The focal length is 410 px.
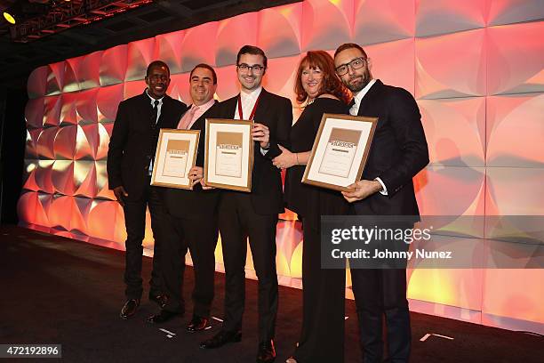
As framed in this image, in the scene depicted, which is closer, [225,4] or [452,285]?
[452,285]

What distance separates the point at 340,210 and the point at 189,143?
1.07 m

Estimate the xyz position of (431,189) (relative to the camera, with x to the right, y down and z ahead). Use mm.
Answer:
(1310, 69, 3352)

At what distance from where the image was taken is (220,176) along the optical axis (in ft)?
7.33

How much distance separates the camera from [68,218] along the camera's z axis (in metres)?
6.47

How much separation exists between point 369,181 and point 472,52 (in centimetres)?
203

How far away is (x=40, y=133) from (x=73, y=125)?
1091mm

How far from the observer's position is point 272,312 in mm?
2305

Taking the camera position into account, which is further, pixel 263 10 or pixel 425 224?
pixel 263 10

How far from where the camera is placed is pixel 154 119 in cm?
306

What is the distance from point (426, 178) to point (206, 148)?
77.9 inches

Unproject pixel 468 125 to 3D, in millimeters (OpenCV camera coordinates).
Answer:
(1535, -442, 3197)

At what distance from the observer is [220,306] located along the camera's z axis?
3.36m

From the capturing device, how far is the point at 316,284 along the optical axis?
6.98 ft

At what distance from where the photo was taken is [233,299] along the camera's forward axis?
2.50 meters

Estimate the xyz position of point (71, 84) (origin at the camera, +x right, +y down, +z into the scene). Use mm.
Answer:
(-3213, -1546, 6543)

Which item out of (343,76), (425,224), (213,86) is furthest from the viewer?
(425,224)

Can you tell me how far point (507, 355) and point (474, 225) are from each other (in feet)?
3.22

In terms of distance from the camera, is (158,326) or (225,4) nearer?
(158,326)

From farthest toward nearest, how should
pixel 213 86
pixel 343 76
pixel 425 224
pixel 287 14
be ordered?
pixel 287 14 > pixel 425 224 > pixel 213 86 > pixel 343 76

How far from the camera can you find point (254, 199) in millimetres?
2242

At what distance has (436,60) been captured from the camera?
332 centimetres

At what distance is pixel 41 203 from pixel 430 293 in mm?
6377
